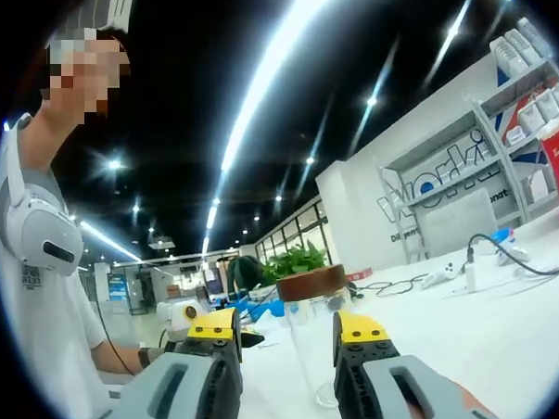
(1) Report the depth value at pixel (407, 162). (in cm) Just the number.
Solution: 210.6
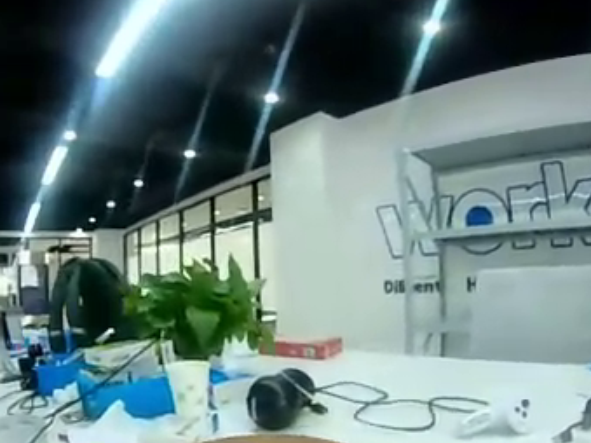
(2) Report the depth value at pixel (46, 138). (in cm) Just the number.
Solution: 321.0
